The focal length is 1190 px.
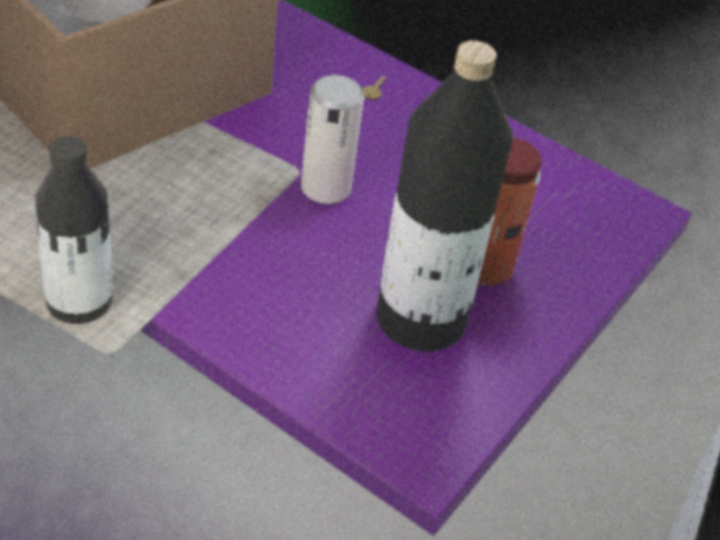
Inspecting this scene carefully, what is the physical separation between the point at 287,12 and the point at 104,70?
0.376 m

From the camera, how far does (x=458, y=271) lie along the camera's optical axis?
1042 mm

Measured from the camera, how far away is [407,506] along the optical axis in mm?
1011

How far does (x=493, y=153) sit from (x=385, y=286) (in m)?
0.198

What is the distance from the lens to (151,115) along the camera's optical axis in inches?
49.29

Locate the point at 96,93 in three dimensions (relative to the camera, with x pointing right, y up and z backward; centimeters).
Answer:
(-26.4, 17.7, -117.8)

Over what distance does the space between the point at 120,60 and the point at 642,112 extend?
1841mm

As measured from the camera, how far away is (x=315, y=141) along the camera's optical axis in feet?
3.883

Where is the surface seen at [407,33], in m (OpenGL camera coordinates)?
(0.118, 0.583, -2.895)

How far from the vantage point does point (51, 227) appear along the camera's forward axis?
1008mm

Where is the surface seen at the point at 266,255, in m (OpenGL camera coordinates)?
(-0.093, 0.015, -1.180)

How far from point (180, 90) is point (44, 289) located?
0.288 meters

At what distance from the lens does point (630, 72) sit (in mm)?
2879

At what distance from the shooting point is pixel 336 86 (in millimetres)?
1164

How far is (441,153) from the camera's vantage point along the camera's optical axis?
0.949 m

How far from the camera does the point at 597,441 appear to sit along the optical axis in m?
2.085
